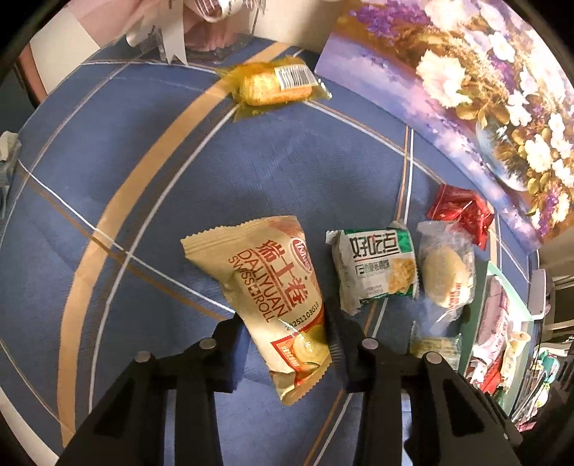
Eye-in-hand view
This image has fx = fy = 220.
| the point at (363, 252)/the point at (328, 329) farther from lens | the point at (363, 252) |
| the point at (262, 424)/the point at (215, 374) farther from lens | the point at (262, 424) |
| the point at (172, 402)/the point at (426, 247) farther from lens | the point at (426, 247) |
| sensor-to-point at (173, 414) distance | 106 millimeters |
